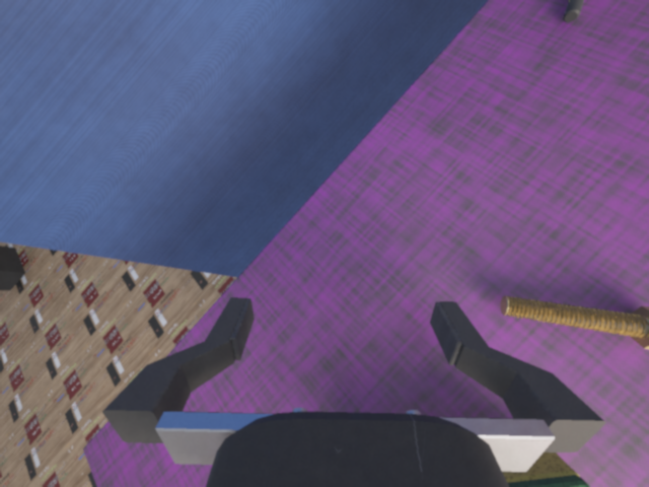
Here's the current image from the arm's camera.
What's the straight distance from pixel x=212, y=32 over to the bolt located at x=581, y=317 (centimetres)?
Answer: Looks like 48.2 cm.
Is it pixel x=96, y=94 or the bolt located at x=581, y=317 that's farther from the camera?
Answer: Pixel x=96, y=94 is further away.
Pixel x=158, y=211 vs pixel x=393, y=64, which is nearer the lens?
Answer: Pixel x=158, y=211 is nearer the lens.
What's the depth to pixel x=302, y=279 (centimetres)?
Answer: 20.1 cm, roughly.
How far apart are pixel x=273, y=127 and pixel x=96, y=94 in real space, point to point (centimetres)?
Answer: That's roughly 28.1 cm.
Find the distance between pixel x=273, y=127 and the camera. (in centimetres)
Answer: Close to 52.5 cm.
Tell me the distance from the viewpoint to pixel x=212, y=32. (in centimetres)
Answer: It's about 34.7 cm away.
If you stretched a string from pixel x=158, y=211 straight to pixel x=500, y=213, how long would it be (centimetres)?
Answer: Best guess: 51.4 cm.
